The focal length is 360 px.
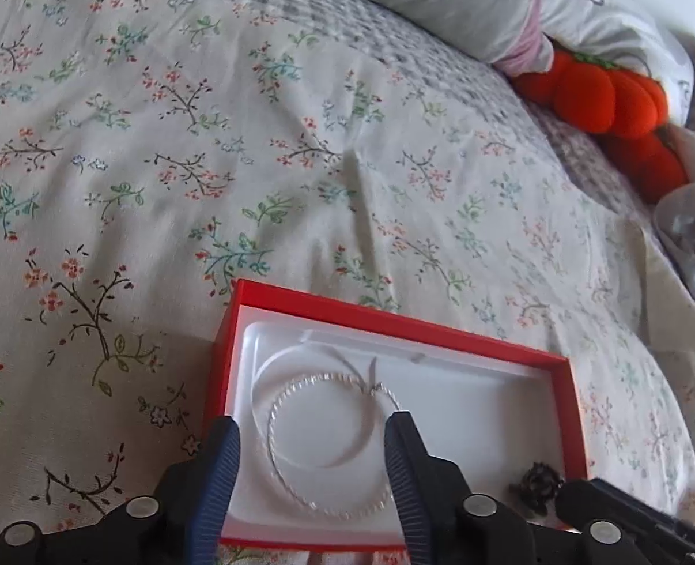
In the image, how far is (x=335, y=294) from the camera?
0.231 meters

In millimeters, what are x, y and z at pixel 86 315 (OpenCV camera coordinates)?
(-115, 13, 160)

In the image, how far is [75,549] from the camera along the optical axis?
55 mm

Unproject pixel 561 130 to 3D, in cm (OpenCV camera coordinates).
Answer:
(38.7, -27.6, 65.3)

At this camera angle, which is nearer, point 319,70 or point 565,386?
point 565,386

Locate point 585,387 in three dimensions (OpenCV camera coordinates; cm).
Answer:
(20.0, 8.3, 30.2)

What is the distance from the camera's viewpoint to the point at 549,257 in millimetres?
420

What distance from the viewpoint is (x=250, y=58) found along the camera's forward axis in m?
0.306

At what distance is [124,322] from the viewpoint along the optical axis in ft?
0.552

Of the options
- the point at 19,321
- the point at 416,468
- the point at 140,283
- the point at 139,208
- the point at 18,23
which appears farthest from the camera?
the point at 18,23

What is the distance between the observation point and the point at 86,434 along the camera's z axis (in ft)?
0.441

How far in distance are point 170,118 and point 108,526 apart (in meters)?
0.285

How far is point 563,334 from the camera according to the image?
12.62 inches

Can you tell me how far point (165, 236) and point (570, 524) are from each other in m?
0.232

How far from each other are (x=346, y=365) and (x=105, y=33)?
327 mm

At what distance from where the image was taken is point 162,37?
0.280m

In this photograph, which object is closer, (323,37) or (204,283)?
(204,283)

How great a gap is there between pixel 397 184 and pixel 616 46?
721 millimetres

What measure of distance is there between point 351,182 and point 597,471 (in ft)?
0.970

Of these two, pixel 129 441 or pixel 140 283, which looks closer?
pixel 129 441

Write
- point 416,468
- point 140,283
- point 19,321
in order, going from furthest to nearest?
point 140,283 → point 19,321 → point 416,468

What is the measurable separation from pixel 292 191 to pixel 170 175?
0.273 ft

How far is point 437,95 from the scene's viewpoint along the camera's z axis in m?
0.385
